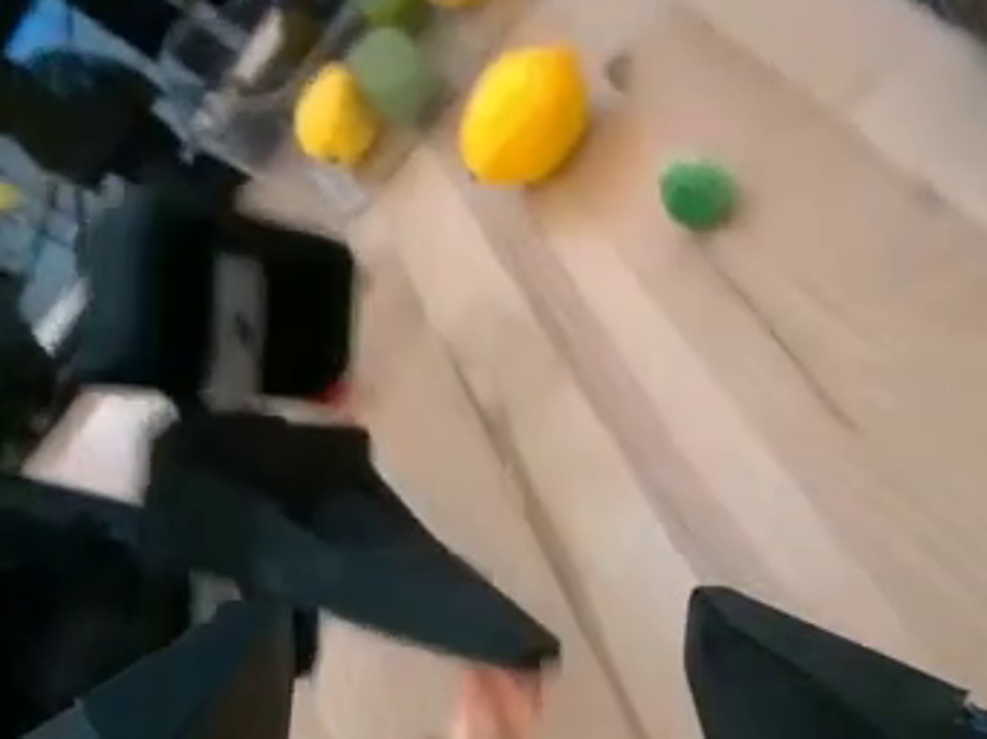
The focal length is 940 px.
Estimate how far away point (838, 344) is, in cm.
31.9
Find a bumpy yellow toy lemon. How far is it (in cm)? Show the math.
Position in the image: (526, 108)
Endpoints: (523, 50), (523, 183)
Size in pixels = 183 - 50 = 133 px
Real size ≈ 6.0 cm
Depth = focal length · real size / size in pixels = 940 · 6.0 / 133 = 42.4 cm
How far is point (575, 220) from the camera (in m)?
0.439
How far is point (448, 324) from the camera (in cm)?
48.0
